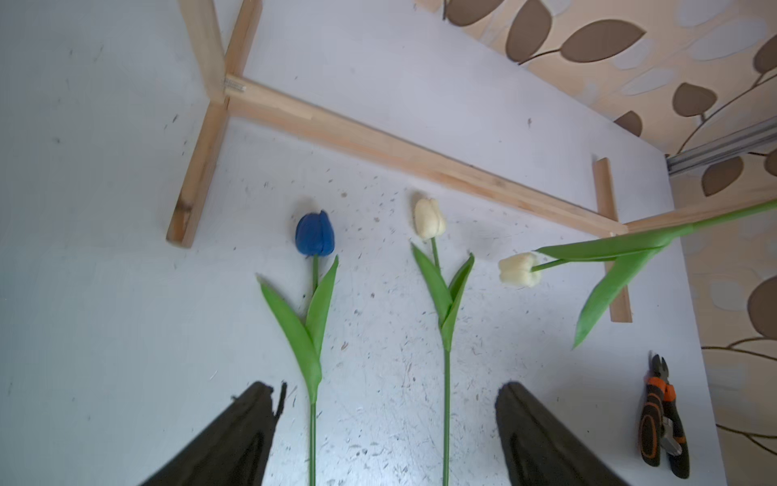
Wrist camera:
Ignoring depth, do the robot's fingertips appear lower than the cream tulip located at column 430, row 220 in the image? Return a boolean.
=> True.
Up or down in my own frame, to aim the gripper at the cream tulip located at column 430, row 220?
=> Down.
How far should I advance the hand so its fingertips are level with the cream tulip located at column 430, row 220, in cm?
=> 22.0 centimetres.
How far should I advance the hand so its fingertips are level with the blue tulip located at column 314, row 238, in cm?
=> 16.5 centimetres.
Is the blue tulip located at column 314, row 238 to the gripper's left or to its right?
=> Left.
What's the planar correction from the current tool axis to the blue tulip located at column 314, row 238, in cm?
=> Left: 6.9 centimetres, down: 2.4 centimetres.
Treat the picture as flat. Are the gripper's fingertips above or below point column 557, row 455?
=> Above.
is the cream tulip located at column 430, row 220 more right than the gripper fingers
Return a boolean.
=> True
